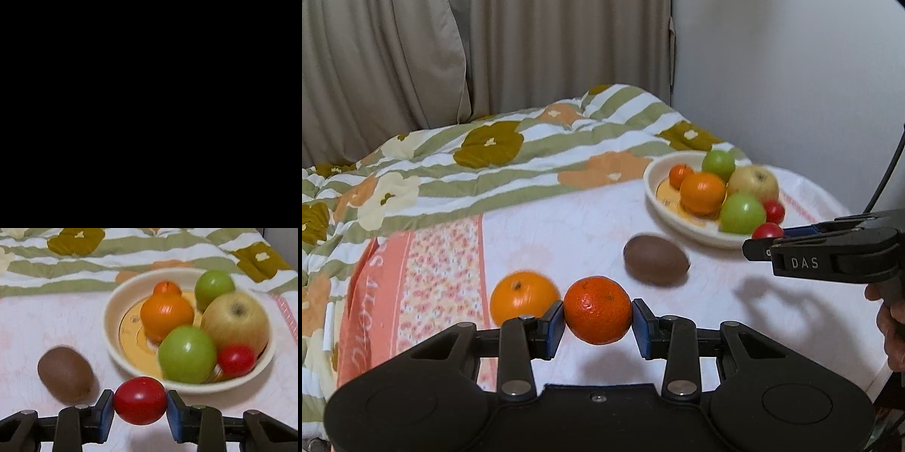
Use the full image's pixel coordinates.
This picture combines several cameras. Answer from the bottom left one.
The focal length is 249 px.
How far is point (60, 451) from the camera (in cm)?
6.6
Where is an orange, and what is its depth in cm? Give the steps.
Location: (166, 313)
Endpoints: (143, 325), (187, 300)
Size in pixels = sqrt((187 - 143)**2 + (325 - 300)**2) = 51 px
Actual size ~ 5.4 cm
Depth = focal length * actual size / size in pixels = 249 * 5.4 / 51 = 26.4 cm
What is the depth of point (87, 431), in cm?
9.5
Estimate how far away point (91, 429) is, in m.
0.095
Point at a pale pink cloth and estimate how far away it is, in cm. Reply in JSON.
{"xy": [18, 318], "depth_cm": 32.8}
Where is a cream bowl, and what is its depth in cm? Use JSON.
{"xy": [113, 345], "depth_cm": 24.5}
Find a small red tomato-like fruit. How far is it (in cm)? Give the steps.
Location: (140, 400)
Endpoints: (139, 376), (139, 425)
Size in pixels = 425 - 376 = 49 px
Actual size ~ 2.8 cm
Depth = focal length * actual size / size in pixels = 249 * 2.8 / 49 = 14.2 cm
